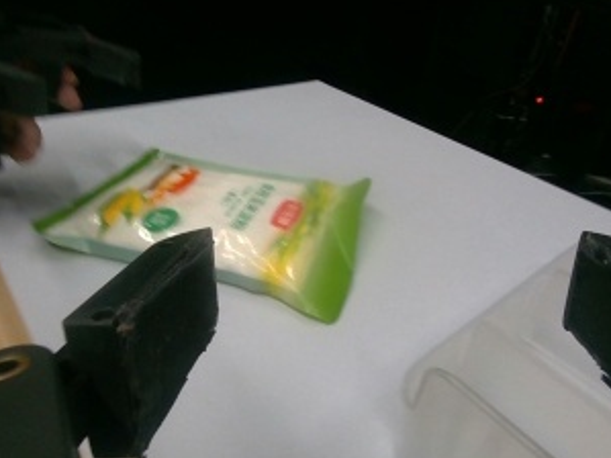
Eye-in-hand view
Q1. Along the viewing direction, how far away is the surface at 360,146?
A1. That's 540 millimeters.

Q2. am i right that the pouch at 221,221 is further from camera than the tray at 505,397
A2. yep

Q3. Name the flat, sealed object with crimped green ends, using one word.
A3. Packet

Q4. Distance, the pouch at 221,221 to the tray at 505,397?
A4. roughly 219 millimeters

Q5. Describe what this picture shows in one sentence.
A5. A green and white plastic packet lies on a white table between black gripper fingers, with part of a clear plastic container at the lower right.

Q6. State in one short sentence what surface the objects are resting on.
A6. They are on a plain white tabletop.

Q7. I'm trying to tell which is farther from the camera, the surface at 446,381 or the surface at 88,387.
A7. My answer is the surface at 446,381.

